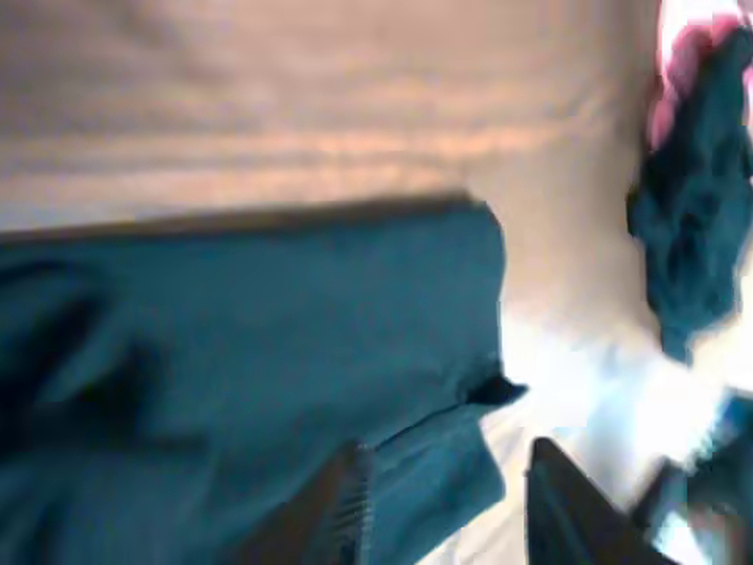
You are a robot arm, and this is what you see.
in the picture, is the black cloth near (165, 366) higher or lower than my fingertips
In the picture, the black cloth near (165, 366) appears higher than the fingertips.
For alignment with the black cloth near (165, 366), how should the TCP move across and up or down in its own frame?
It's 9.1 cm to the left and 2.7 cm down in the gripper's frame.
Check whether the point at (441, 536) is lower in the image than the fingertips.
Yes.
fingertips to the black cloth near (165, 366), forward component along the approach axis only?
Looks like 6.8 cm.
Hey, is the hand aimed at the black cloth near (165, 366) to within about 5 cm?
No
